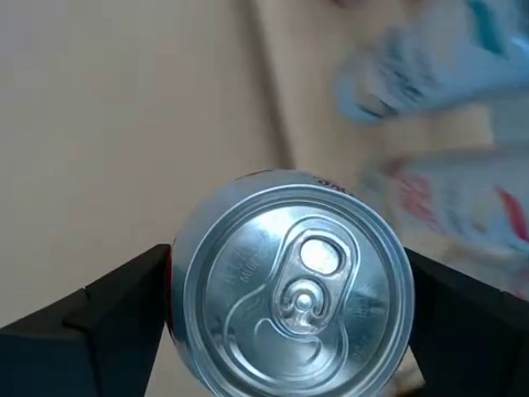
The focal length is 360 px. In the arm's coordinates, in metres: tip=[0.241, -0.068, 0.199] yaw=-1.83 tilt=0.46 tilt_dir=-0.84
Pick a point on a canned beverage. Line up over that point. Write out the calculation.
Canned beverage: pixel (290, 289)
Going straight down, the gripper lands at: (283, 261)
Offset right in the image ≈ -0.007 m
Offset up in the image ≈ -0.003 m
Image right, in the arm's axes = (cos(yaw), sin(yaw)) = (cos(-1.83), sin(-1.83)) = (-0.256, -0.967)
Image up, in the arm's axes = (-sin(yaw), cos(yaw)) = (0.967, -0.256)
Move = offset right × image right + offset up × image up = -0.007 × (-0.256, -0.967) + (-0.003) × (0.967, -0.256) = (-0.001, 0.008) m
New position = tip + move = (0.241, -0.068) + (-0.001, 0.008) = (0.240, -0.060) m
Length of the move = √((-0.001)² + 0.008²) = 0.008 m
Lined up before the move (within 0.02 m)? 0.008 < 0.02, so yes
